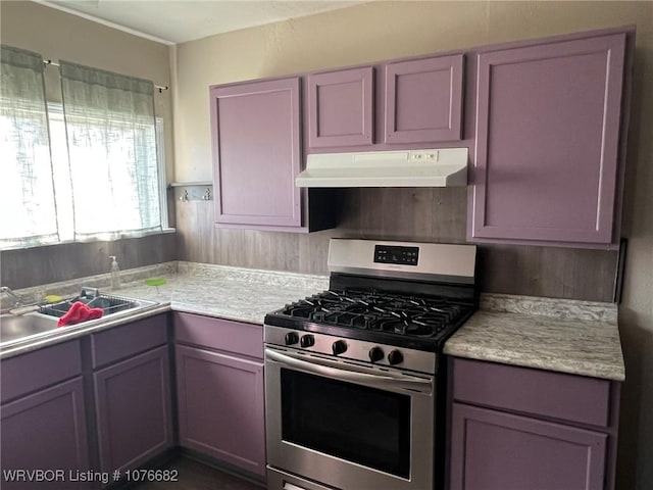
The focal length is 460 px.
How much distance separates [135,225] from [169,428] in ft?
4.13

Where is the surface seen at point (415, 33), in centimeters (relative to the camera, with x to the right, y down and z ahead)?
(45, -107, 232)

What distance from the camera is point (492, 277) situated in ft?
7.28

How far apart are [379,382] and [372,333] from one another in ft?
0.64

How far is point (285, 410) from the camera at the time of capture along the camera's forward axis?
2098 millimetres

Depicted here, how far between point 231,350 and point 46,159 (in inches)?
54.9

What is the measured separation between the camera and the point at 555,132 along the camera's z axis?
1762mm

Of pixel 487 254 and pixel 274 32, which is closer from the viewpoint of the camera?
pixel 487 254

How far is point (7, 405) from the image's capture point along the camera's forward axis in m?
1.76

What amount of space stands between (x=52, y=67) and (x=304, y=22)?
4.57ft

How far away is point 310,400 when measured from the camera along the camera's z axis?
2.03m

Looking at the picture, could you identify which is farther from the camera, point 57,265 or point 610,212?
point 57,265

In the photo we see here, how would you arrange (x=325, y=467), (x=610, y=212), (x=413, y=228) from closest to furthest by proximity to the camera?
(x=610, y=212) < (x=325, y=467) < (x=413, y=228)

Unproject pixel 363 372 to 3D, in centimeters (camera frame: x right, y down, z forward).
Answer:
(15, 51, 184)

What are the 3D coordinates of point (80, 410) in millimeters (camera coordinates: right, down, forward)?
(-1089, 733, 2027)

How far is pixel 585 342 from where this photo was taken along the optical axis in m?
1.72

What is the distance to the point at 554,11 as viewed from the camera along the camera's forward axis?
202 centimetres

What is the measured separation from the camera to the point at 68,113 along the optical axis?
2521 mm

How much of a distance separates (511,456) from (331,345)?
78cm

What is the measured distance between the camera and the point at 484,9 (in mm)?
2158

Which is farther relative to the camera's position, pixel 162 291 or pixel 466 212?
pixel 162 291

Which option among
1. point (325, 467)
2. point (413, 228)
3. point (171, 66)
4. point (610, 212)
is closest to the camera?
point (610, 212)

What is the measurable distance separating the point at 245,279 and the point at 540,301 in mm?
1736
